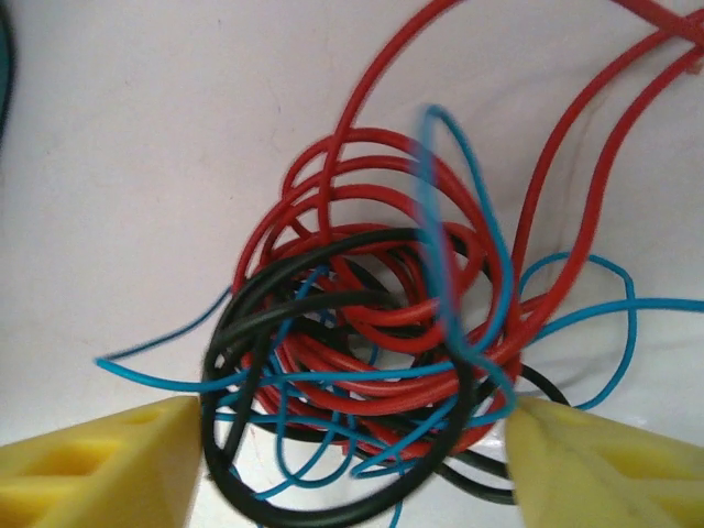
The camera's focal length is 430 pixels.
Which object, the spot at (617, 392) or the spot at (144, 106), has more distance to the camera? Answer in a sentence. -> Checking the spot at (617, 392) against the spot at (144, 106), the farther from the camera turns out to be the spot at (144, 106).
Judging by depth only, is the spot at (466, 179) nearer to the viewer than the spot at (198, 48)? (Y/N) -> Y
Depth of the spot at (184, 367) from the viewer in cm? Answer in a sentence. -> The distance between the lens and the spot at (184, 367) is 19.2 centimeters.
Which of the spot at (547, 48) and the spot at (92, 101) is the camera farther from? Answer in a sentence. -> Of the spot at (547, 48) and the spot at (92, 101), the camera is farther from the spot at (92, 101).
Can you measure the spot at (547, 48) to the spot at (466, 179) in cm? Answer in a sentence. -> The spot at (547, 48) and the spot at (466, 179) sit about 3.9 centimeters from each other.
What distance separates the spot at (92, 101) from the spot at (184, 367) in cm? Answer in a sentence. -> The distance from the spot at (92, 101) to the spot at (184, 367) is 12.4 centimeters.
